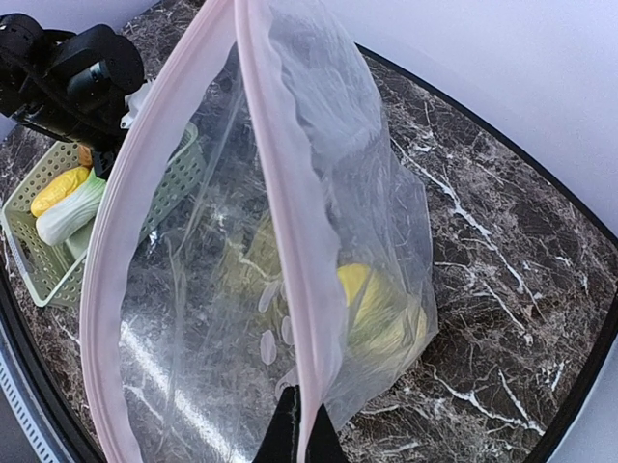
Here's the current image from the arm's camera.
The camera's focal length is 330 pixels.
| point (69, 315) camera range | 38.3 cm |
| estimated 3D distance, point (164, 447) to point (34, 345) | 26.2 cm |
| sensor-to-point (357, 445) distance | 30.7 cm |
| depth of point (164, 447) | 31.7 cm |
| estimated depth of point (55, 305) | 32.6 cm |
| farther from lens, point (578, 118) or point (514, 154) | point (514, 154) |
